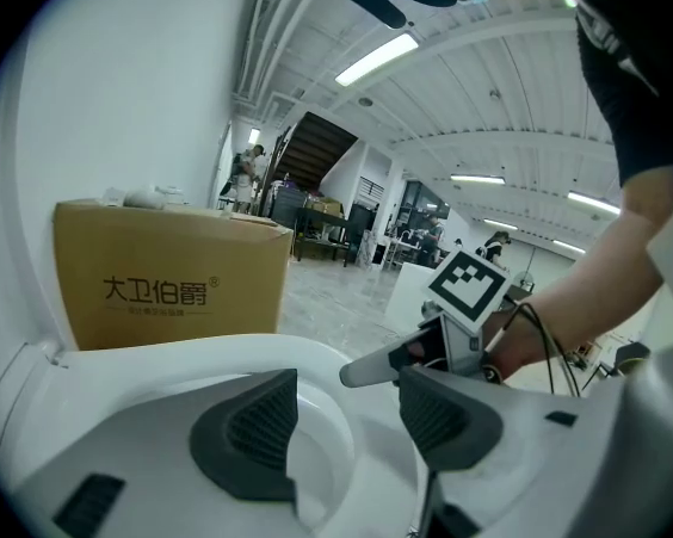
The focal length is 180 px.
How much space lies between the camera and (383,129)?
120.56 inches

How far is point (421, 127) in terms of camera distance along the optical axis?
2.55 meters

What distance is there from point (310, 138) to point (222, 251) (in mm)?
4042

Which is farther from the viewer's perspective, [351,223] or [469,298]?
[351,223]

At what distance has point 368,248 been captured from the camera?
383.4 cm

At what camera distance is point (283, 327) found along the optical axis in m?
1.14

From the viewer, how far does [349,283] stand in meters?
2.50

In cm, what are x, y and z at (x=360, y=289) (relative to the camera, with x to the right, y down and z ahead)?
(32.6, 27.2, 237.5)

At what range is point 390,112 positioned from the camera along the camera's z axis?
2399 mm

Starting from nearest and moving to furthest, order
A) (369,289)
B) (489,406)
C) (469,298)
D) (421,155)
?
(489,406)
(469,298)
(369,289)
(421,155)

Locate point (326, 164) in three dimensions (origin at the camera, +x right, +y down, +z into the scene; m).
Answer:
(-0.280, -2.619, 4.160)

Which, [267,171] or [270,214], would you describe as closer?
[270,214]

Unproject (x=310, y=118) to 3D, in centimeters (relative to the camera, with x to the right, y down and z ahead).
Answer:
(-54.4, -294.2, 296.2)

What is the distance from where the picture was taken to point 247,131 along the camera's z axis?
3.62 meters

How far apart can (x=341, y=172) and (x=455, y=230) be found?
3509 mm

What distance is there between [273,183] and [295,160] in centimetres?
83.3

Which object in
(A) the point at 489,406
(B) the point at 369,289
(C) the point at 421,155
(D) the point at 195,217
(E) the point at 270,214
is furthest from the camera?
(C) the point at 421,155

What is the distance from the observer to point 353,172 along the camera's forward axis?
365.8 centimetres

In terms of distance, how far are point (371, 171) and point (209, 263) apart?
448.4cm

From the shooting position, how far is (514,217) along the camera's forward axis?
389.4 cm

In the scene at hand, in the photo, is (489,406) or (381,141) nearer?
(489,406)

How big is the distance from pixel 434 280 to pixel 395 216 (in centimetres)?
512.4

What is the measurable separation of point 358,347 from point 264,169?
490.5 centimetres
